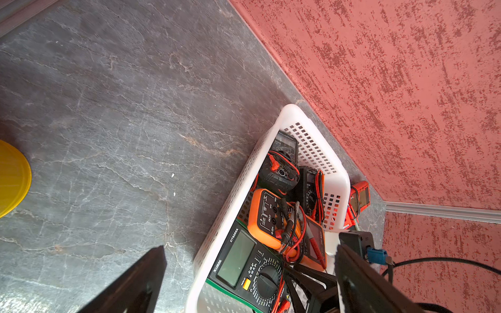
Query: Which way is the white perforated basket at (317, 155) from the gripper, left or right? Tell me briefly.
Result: From what I can see, right.
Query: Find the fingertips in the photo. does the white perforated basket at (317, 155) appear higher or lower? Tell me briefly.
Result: The white perforated basket at (317, 155) is higher in the photo.
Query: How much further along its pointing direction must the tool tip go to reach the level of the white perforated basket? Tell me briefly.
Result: About 289 mm.
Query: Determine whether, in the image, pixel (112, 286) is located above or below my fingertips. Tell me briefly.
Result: Pixel (112, 286) appears below the fingertips in the image.
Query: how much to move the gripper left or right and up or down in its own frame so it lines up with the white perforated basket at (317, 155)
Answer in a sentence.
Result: The alignment correction needed for the white perforated basket at (317, 155) in the end effector's frame is 154 mm to the right and 91 mm down.
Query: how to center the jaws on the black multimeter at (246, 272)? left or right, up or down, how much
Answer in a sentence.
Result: That's 4 mm to the left and 173 mm down.
